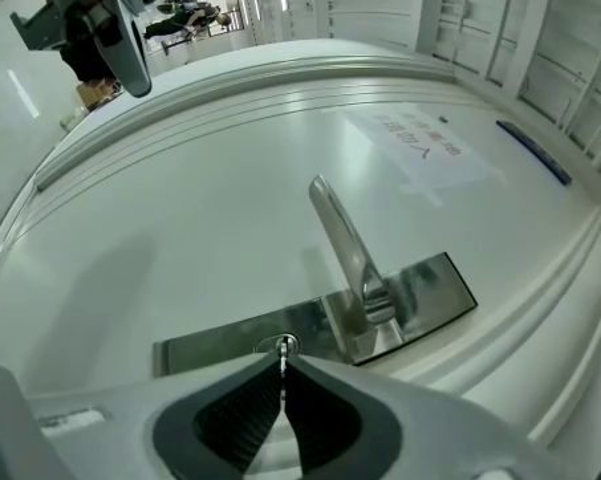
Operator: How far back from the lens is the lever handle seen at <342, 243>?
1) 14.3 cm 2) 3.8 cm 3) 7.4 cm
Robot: 1
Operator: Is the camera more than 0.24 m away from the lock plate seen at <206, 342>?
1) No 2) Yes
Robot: 1
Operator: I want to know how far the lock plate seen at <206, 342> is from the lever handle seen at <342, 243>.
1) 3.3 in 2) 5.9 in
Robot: 2
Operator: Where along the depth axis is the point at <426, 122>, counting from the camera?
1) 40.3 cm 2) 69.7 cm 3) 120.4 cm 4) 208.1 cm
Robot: 1
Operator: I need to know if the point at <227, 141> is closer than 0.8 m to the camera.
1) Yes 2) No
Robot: 1
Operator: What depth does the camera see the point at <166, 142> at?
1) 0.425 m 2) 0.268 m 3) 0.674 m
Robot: 1
